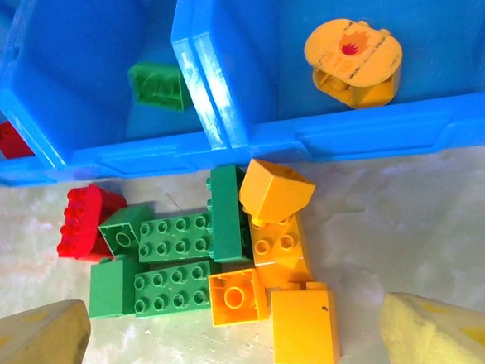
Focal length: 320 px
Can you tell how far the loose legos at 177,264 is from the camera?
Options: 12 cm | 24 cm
24 cm

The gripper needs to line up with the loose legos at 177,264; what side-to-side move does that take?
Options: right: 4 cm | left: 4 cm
left: 4 cm

